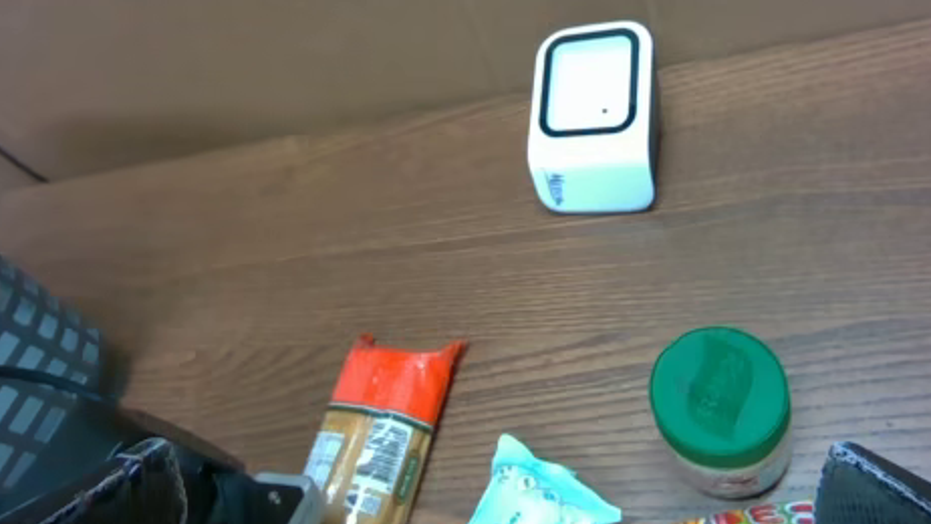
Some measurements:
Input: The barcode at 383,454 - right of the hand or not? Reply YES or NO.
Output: NO
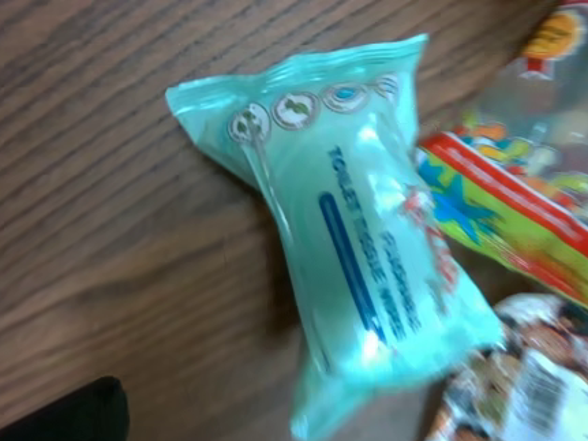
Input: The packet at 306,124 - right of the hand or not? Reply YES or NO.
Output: NO
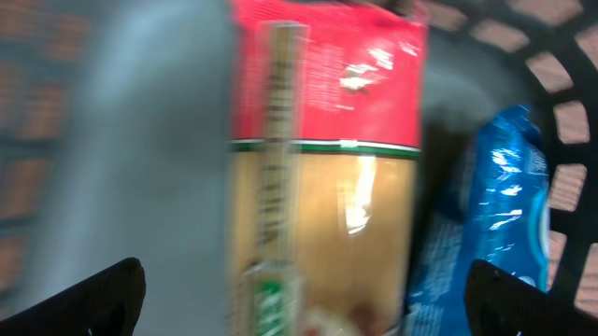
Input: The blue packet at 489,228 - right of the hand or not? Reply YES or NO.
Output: YES
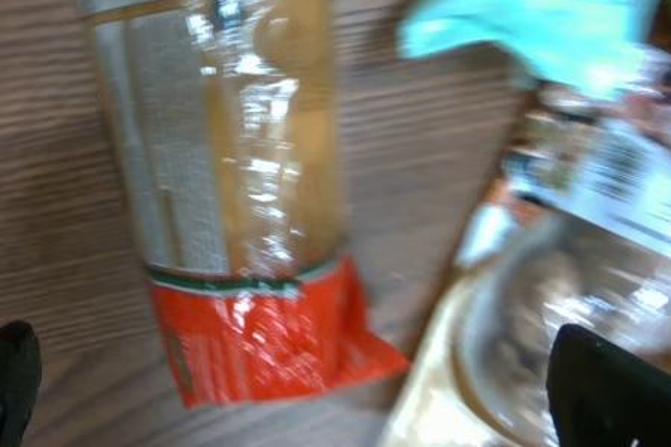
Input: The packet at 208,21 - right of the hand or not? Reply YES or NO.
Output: NO
